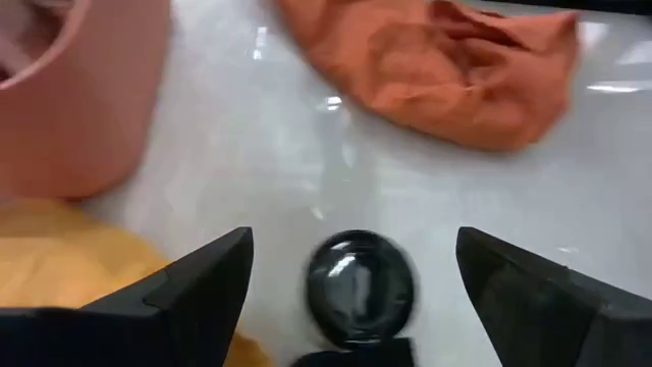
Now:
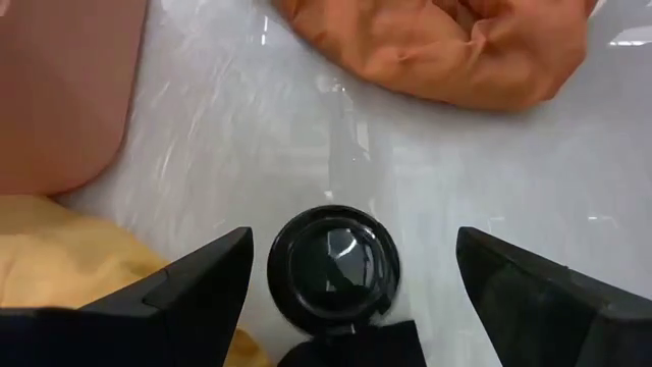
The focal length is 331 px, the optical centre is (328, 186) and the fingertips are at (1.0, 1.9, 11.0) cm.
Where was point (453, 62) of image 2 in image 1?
[455, 104]
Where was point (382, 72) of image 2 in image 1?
[389, 107]
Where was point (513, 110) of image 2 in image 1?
[504, 150]
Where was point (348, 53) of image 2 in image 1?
[359, 86]
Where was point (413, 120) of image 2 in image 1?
[414, 152]
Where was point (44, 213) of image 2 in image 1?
[65, 218]
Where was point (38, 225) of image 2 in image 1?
[60, 229]
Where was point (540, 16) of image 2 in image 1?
[530, 70]
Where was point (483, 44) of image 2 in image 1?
[483, 91]
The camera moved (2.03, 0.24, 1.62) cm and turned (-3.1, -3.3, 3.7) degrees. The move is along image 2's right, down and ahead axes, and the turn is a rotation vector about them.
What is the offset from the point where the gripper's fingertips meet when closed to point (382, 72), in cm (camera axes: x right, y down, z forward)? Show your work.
Same point in image 1: (389, 107)
Lens distortion: small
Without the rotation = (389, 107) rotated by (3.1, 3.3, -3.7) degrees = (404, 82)
Disparity in x = 404 - 382 = 22 px
Pixels from centre = 404 - 328 = 76 px
Depth = (focal length * move right - pixels from centre * move ahead) / disparity = (331 * 2.03 - 76 * 1.62) / 22 = (671.93 - 123.12) / 22 = 548.81 / 22 = 24.9 cm
Right of the camera = (x - centre x) * depth / focal length = (382 - 328) * 24.9 / 331 = 4.1 cm
Down from the camera = (y - centre y) * depth / focal length = (72 - 186) * 24.9 / 331 = -8.6 cm
From the fingertips = (right, down, depth) - fingertips = (4.1, -8.6, 24.9) - (1.0, 1.9, 11.0) = (3.1, -10.5, 13.9) cm
If I closed now, would that point be between the fingertips? no
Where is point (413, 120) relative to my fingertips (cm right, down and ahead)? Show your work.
Same point in image 1: (414, 152)
Lens distortion: small
Without the rotation = (414, 152) rotated by (3.1, 3.3, -3.7) degrees = (432, 127)
Disparity in x = 432 - 413 = 19 px
Pixels from centre = 432 - 328 = 104 px
Depth = (focal length * move right - pixels from centre * move ahead) / disparity = (331 * 2.03 - 104 * 1.62) / 19 = (671.93 - 168.48) / 19 = 503.45 / 19 = 26.5 cm
Right of the camera = (x - centre x) * depth / focal length = (413 - 328) * 26.5 / 331 = 6.8 cm
Down from the camera = (y - centre y) * depth / focal length = (120 - 186) * 26.5 / 331 = -5.3 cm
From the fingertips = (right, down, depth) - fingertips = (6.8, -5.3, 26.5) - (1.0, 1.9, 11.0) = (5.8, -7.2, 15.5) cm
If I closed now, would that point be between the fingertips? no
